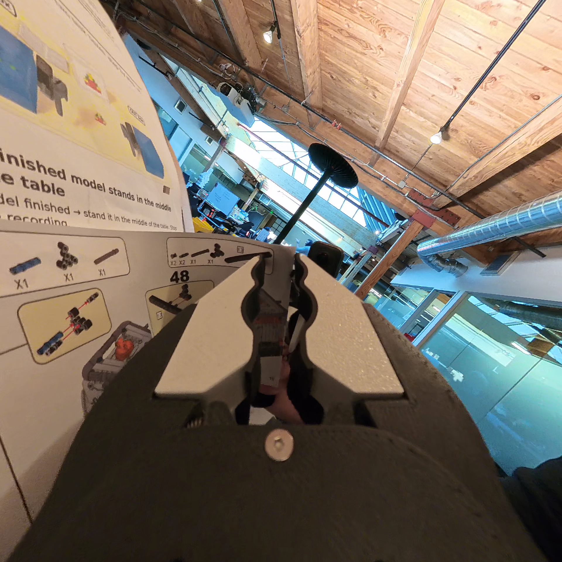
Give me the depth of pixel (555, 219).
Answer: 5.6ft.
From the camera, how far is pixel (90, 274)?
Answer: 0.3ft.
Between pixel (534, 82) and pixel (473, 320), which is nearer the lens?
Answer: Pixel (534, 82).
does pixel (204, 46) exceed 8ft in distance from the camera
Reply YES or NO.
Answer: YES.
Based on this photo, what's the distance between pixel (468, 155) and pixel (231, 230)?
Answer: 10.2ft.
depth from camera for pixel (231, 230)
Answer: 10.9ft.
